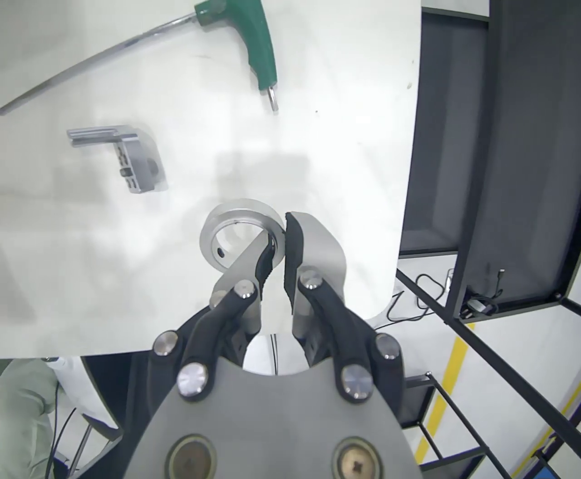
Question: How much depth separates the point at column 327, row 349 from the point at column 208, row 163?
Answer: 8.4 cm

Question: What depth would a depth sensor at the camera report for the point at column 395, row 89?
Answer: 14.5 cm

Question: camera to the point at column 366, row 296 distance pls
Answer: 20.6 cm

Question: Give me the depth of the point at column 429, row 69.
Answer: 57.7 cm

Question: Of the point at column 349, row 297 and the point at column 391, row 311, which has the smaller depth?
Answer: The point at column 349, row 297

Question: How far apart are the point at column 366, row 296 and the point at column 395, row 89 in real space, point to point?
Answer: 17.5 cm

